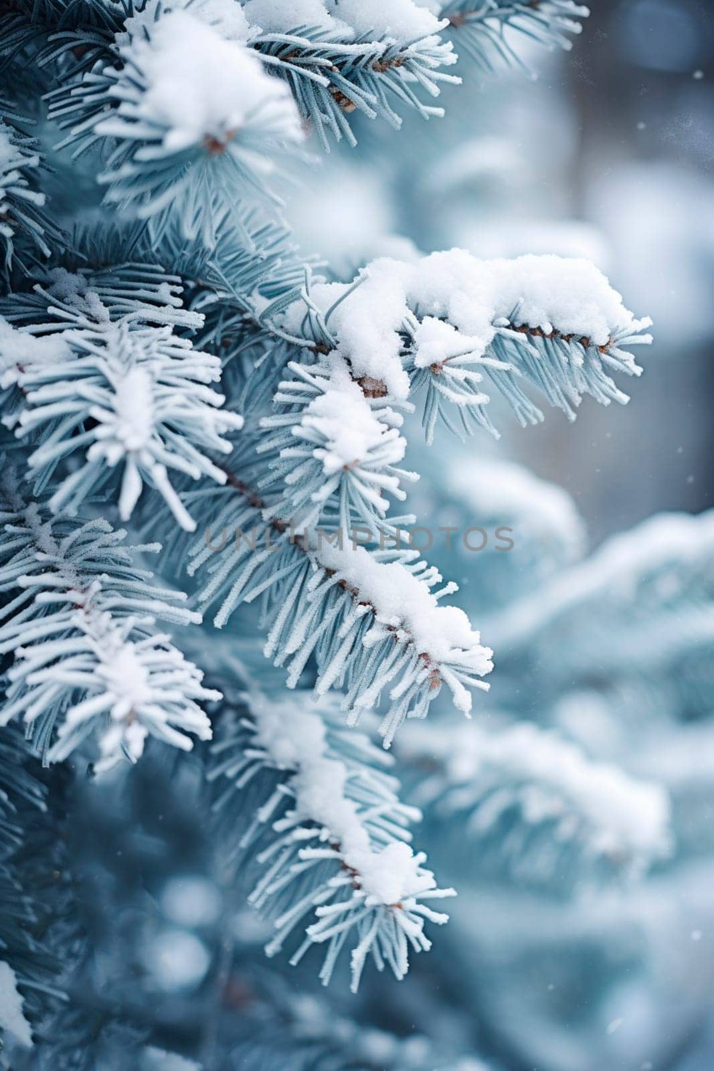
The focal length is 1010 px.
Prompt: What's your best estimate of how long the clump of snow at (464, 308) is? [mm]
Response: I'd put the clump of snow at (464, 308) at 130mm.

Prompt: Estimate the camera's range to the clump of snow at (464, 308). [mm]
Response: I'd estimate 400mm.

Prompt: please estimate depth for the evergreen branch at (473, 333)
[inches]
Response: Its depth is about 15.7in.

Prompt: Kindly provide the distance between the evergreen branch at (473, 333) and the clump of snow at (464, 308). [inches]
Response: The distance is about 0.4in.

